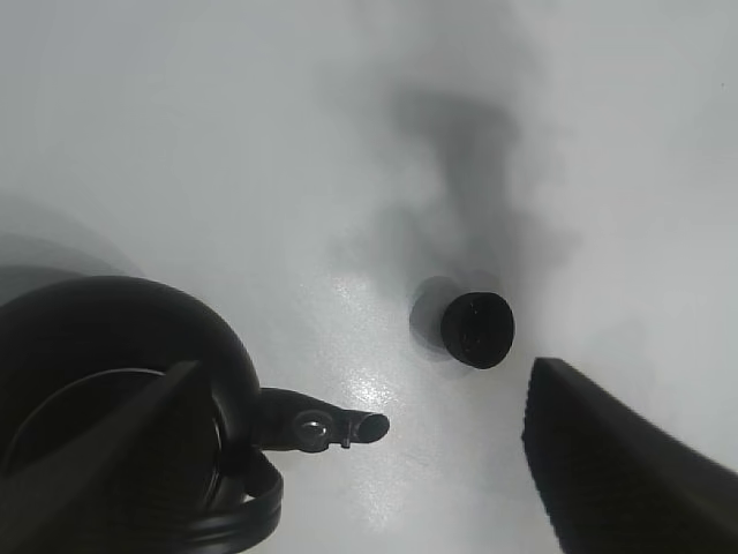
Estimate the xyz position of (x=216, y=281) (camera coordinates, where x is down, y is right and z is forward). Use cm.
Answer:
(1.6, -8.3, 31.3)

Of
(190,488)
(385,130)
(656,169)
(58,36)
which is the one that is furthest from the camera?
(656,169)

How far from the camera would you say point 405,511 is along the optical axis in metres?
0.365

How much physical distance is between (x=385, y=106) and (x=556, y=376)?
0.290 meters

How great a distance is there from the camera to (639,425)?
9.1 cm

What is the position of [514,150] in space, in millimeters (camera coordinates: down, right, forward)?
(-73, 107, 412)

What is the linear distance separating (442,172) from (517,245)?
0.078m

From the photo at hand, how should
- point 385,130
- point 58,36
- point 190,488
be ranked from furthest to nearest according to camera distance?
point 385,130 → point 58,36 → point 190,488

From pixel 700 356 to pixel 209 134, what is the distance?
0.431 metres

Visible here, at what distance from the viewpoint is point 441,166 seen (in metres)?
0.389

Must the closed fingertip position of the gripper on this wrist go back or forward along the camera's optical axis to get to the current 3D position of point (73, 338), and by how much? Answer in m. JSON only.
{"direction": "forward", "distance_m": 0.097}

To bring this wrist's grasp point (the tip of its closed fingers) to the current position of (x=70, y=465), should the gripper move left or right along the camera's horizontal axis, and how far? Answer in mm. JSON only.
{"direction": "left", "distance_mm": 40}

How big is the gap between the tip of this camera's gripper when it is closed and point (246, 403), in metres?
0.143

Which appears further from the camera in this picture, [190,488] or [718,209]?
[718,209]

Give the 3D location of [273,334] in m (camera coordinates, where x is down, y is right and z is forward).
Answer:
(0.047, -0.054, 0.328)

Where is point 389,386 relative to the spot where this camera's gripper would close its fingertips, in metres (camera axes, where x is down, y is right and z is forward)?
(0.054, 0.014, 0.242)

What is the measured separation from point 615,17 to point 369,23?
216mm

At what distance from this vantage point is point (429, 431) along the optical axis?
37.6cm

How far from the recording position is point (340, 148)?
35.4 cm

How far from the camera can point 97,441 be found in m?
0.084

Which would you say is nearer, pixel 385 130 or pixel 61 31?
pixel 61 31

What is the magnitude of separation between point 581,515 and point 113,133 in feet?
0.902

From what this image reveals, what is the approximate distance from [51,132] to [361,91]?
0.177m

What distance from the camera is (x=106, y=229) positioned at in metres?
0.287

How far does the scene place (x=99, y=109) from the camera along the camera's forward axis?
0.943 ft

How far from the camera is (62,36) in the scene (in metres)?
0.281

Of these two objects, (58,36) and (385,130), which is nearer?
(58,36)
